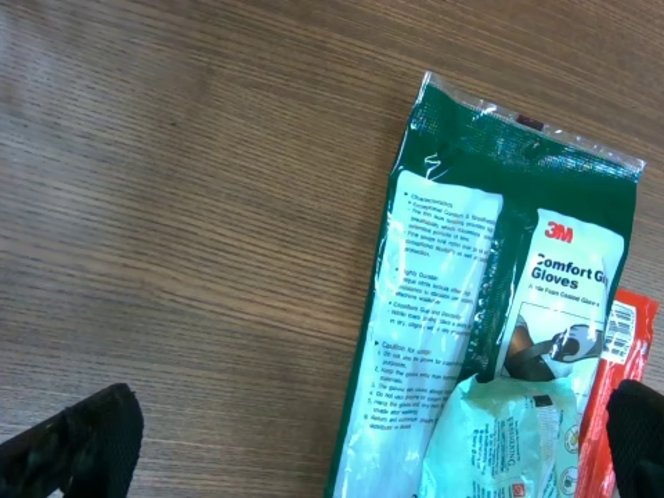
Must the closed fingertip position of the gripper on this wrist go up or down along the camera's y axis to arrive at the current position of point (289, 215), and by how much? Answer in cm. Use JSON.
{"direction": "up", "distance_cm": 4.9}

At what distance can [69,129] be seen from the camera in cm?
18.8

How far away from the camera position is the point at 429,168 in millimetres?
202

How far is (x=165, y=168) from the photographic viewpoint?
0.194 metres

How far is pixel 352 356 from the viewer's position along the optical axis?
209mm

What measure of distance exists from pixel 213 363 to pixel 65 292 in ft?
0.211

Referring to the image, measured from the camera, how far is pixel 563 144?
216 mm

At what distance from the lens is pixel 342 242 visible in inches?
8.14

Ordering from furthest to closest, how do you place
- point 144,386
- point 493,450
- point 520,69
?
point 520,69 > point 144,386 > point 493,450

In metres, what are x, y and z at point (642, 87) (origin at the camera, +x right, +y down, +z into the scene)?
(0.173, -0.090, 0.232)

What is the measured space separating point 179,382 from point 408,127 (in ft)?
0.491

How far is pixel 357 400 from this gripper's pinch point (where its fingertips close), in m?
0.103

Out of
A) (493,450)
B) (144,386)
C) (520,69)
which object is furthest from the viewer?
(520,69)

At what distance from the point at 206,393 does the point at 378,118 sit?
14.5cm

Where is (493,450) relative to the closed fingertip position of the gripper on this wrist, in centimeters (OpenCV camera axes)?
(5.6, 4.7, 7.9)

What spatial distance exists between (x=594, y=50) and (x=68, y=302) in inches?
10.98

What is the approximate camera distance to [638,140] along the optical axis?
0.762 feet

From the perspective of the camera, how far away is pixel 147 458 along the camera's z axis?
195 mm

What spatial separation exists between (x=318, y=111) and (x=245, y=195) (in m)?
0.050

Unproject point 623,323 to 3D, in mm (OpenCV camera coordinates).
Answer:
(155, 39, 223)

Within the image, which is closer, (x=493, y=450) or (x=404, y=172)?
(x=493, y=450)

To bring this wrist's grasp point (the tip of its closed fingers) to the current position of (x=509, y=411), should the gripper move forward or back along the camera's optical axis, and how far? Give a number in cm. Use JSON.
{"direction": "forward", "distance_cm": 8.2}

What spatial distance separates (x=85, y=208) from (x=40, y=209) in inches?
0.61

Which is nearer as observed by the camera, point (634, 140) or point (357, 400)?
point (357, 400)

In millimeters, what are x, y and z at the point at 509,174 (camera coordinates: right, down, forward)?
(85, -35, 207)

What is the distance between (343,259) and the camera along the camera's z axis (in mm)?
207
